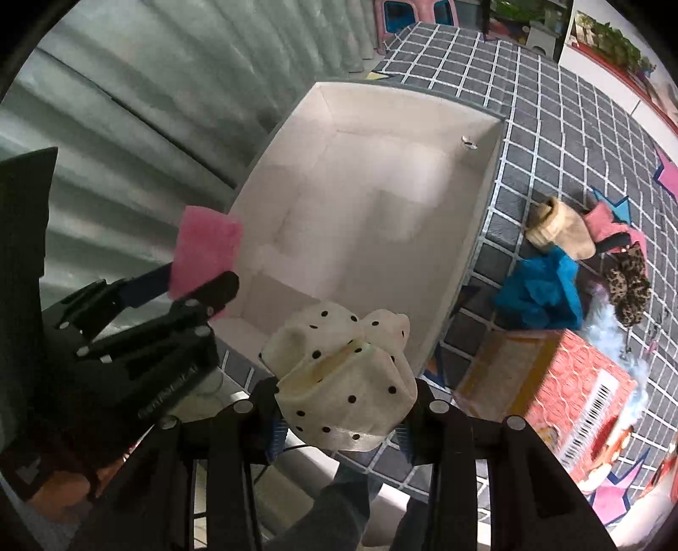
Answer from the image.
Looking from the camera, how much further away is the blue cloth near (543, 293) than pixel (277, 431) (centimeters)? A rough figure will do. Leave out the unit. 10
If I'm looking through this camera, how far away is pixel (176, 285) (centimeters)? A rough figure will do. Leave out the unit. 15
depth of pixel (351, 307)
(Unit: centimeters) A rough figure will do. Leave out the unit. 26
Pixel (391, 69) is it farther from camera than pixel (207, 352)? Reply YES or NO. YES.
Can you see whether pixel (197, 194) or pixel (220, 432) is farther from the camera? pixel (197, 194)
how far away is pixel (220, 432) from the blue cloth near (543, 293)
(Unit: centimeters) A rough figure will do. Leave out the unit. 24
